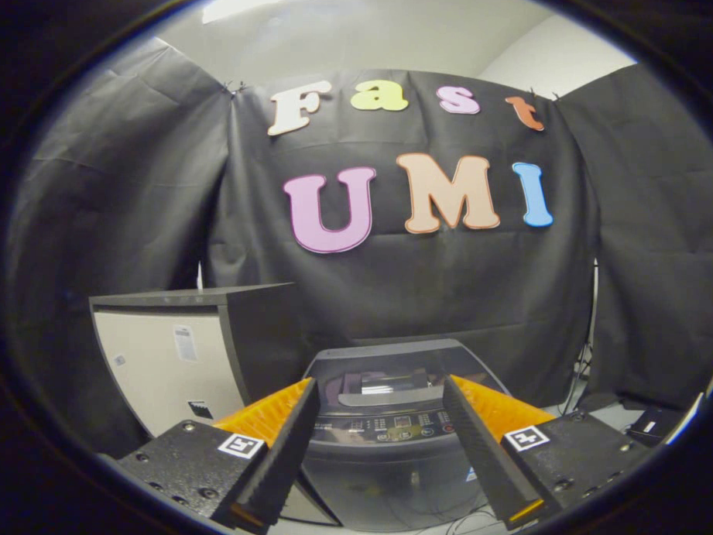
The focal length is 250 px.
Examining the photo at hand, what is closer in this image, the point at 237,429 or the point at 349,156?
the point at 237,429

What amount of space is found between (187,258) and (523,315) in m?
1.118

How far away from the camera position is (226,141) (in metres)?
0.761

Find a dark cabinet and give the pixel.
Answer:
(168, 361)

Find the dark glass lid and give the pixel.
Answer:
[416, 357]

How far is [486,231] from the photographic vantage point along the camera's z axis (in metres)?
0.707

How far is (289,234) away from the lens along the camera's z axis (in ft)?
2.488

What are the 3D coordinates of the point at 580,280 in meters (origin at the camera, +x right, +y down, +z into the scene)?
(0.825, 0.044, 0.672)

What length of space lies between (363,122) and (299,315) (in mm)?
763

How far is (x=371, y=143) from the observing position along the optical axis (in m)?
0.737

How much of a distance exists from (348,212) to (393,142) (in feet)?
1.028

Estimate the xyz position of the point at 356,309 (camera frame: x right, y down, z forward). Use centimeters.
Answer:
(-0.1, 14.0, 73.6)

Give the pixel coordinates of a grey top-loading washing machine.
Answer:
(385,481)

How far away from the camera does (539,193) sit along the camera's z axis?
0.700 meters

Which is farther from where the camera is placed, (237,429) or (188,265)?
(188,265)

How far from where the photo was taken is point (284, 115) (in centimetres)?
77.5

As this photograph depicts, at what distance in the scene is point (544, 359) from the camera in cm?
67.6

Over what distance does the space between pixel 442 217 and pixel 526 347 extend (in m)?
0.582

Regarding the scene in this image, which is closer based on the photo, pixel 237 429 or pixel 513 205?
pixel 237 429

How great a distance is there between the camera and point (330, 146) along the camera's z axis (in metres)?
0.747

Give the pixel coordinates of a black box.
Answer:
(652, 423)
